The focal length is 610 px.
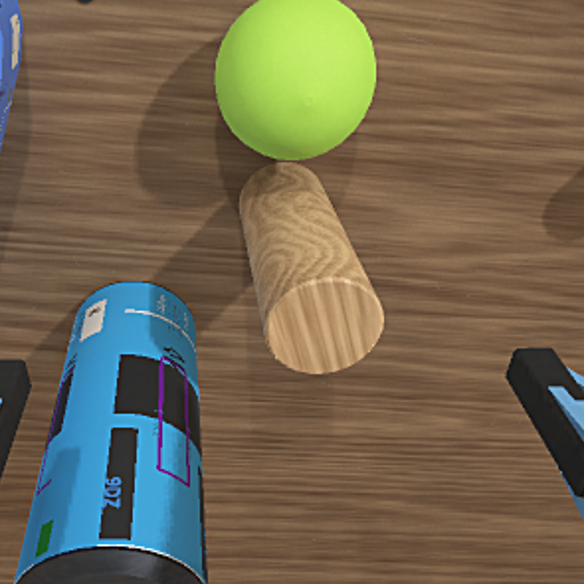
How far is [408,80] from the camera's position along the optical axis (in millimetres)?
229

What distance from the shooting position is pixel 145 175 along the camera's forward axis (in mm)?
230

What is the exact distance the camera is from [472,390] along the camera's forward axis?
0.320 metres

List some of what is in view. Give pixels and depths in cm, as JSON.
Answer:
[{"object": "ball", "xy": [295, 74], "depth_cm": 17.2}, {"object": "cylinder", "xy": [305, 274], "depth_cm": 17.0}, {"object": "can", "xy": [119, 487], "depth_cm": 16.1}]

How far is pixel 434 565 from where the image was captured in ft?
1.316

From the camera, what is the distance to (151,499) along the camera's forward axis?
6.37 inches

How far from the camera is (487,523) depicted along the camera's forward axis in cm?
38.4

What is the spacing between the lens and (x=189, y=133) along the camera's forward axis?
0.736ft

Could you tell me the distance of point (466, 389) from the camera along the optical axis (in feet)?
1.045
